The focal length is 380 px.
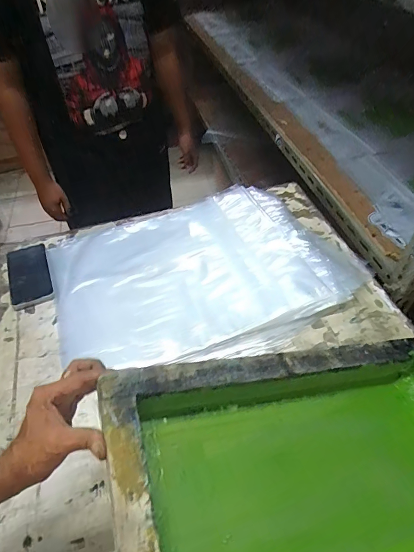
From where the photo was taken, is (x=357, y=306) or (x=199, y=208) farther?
(x=199, y=208)

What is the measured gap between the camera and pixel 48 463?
37.2 centimetres

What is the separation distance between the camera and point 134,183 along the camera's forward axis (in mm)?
1321

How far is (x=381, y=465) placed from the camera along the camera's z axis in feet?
1.439

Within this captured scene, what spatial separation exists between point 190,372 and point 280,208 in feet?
1.669

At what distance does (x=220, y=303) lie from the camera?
68.2cm

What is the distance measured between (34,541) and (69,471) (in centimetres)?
8.1

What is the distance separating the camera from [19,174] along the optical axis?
221.0cm

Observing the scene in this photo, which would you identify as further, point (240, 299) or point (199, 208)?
point (199, 208)

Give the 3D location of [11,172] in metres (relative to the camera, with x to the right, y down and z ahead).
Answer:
(-1.159, -0.615, 2.246)

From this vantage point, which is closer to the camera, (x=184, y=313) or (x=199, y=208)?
(x=184, y=313)

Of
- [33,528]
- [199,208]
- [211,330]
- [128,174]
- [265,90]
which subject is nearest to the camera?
[33,528]

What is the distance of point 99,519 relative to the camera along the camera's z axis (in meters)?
0.464

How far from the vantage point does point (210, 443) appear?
40.8cm

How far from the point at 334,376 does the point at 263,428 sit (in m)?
0.142

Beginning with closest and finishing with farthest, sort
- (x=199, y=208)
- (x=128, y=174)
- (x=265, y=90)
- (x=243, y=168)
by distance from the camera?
1. (x=199, y=208)
2. (x=265, y=90)
3. (x=128, y=174)
4. (x=243, y=168)

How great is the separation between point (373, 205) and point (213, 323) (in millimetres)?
415

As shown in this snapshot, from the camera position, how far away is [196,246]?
783 mm

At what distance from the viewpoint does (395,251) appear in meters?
0.692

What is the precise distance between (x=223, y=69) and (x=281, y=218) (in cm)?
93.2

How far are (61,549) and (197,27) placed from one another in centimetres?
182.7

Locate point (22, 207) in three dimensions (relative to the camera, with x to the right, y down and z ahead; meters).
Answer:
(-1.033, -0.382, 2.111)

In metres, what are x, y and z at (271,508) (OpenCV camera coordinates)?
(0.065, 0.233, 0.378)
